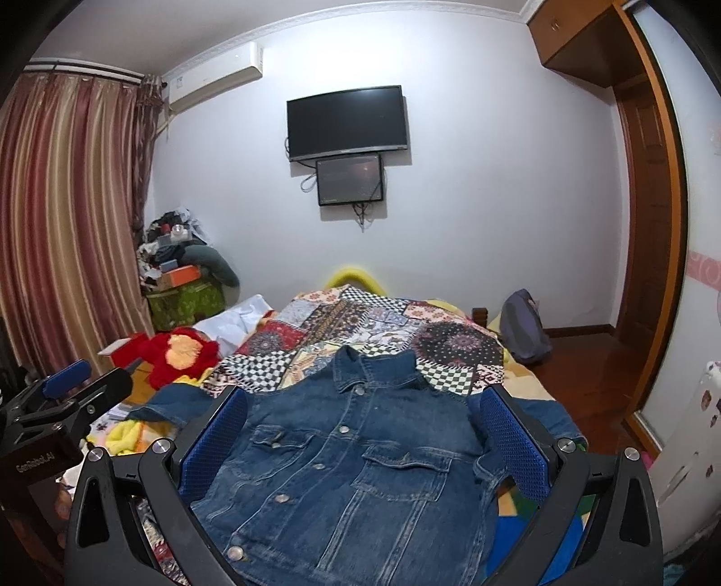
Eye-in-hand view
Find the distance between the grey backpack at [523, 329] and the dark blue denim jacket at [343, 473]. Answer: approx. 5.1 ft
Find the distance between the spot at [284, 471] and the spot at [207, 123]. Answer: approx. 7.6 ft
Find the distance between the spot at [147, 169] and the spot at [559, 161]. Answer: approx. 10.4 ft
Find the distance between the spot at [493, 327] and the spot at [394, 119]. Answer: approx. 4.8 ft
